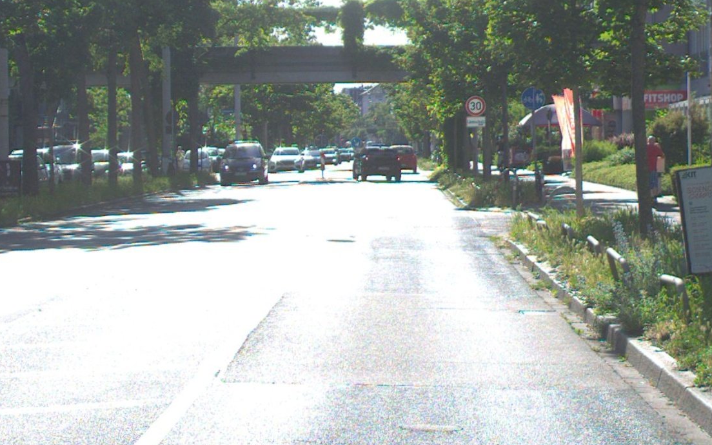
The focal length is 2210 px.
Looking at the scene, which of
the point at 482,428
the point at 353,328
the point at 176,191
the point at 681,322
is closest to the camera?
the point at 482,428

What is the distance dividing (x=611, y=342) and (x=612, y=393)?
3947 millimetres

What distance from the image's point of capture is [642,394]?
14.4 m

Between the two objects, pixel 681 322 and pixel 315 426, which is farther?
pixel 681 322

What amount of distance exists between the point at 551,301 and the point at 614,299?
319cm

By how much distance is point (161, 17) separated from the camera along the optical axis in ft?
239

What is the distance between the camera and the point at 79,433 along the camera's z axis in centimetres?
1214

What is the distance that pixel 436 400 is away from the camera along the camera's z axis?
1384 cm

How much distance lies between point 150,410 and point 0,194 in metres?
39.9

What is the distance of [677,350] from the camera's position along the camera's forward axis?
53.0 ft

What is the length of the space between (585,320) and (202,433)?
9050 millimetres

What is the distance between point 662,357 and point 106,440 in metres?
5.35

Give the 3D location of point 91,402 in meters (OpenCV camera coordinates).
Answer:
(-1.59, 1.08, 13.43)

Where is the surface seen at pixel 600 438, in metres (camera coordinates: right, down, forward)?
(1.37, 1.20, 12.35)

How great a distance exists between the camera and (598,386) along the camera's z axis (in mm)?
15003

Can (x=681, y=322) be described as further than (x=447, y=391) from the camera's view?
Yes

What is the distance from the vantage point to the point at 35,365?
15559 mm

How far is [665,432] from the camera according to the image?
1237 cm

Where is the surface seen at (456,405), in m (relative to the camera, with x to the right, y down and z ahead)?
(0.62, 1.13, 13.73)

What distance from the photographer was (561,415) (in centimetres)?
1349

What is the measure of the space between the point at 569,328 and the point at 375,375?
4.73 m

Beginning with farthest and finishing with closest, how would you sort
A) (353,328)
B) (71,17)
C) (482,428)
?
(71,17), (353,328), (482,428)

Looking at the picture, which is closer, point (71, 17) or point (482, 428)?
point (482, 428)
